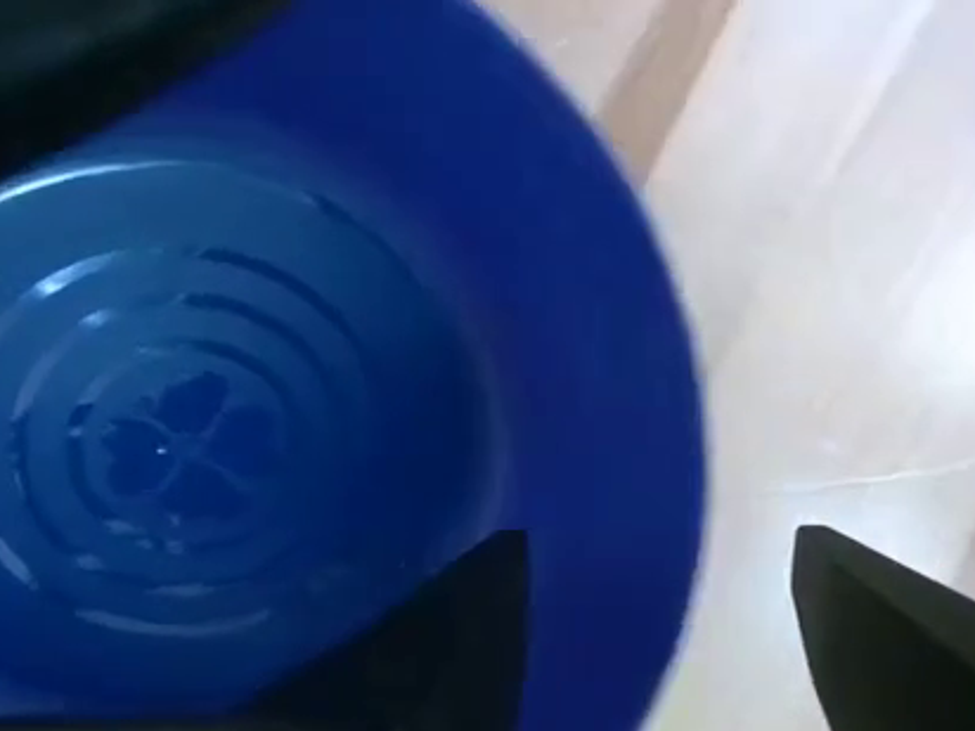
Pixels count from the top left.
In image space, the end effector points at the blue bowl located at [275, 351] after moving up.
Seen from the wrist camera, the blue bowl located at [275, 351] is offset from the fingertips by 60 millimeters to the left.
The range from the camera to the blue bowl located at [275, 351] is 118 millimeters.
